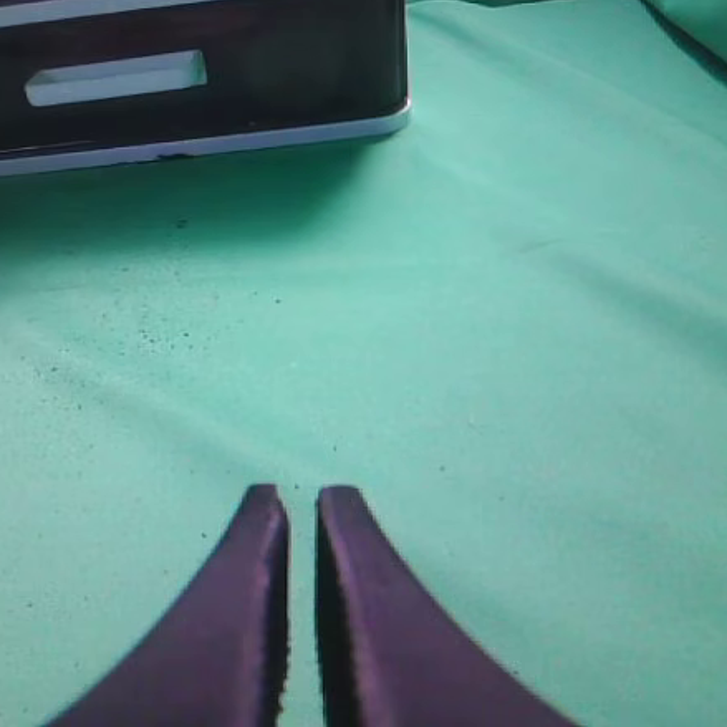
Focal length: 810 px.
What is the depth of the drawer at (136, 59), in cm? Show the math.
Actual span ≈ 7.6 cm
Edges: (130, 14), (147, 142)
Span in the image = √((147 − 130)² + (142 − 14)²) = 129 px
Distance = focal length × actual span ÷ span in the image = 810 × 7.6 ÷ 129 = 47.7 cm
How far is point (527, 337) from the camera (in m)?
0.329
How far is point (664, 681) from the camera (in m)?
0.216
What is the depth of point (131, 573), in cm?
26.5
